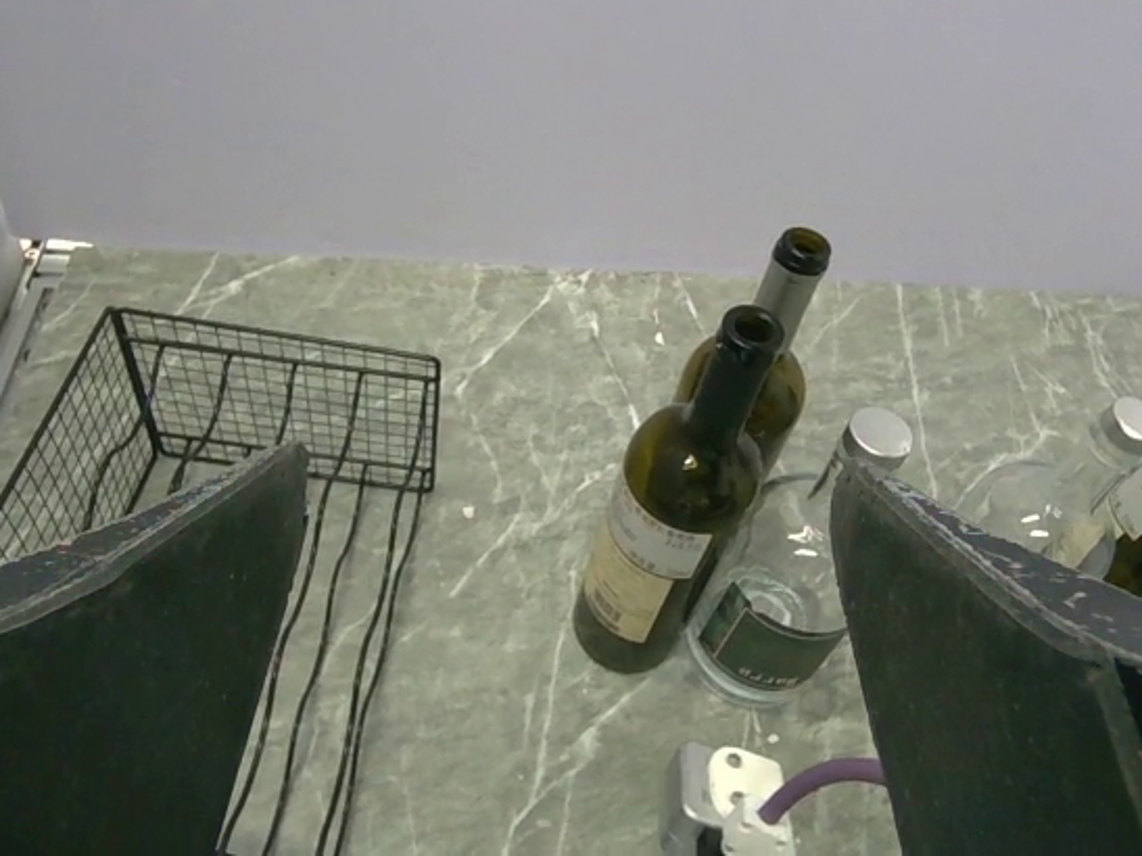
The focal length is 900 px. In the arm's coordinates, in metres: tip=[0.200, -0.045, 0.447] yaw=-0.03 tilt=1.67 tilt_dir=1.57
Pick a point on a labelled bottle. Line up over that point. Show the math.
Labelled bottle: at (771, 625)
Where the gripper would land: below the picture
Gap right in the picture ~ 0.170 m
Gap up in the picture ~ 0.168 m
Picture right, in the arm's axes = (cos(yaw), sin(yaw)) = (cos(-0.03), sin(-0.03)) = (1.000, -0.030)
Picture up, in the arm's axes = (-sin(yaw), cos(yaw)) = (0.030, 1.000)
Move = gap right * picture right + gap up * picture up = 0.170 * (1.000, -0.030) + 0.168 * (0.030, 1.000) = (0.175, 0.163) m
Target = tip + move = (0.200, -0.045) + (0.175, 0.163) = (0.375, 0.118) m
Distance to move = sqrt(0.175**2 + 0.163**2) = 0.239 m
Lined up before moving (within 0.02 m)? 0.239 >= 0.02, so no
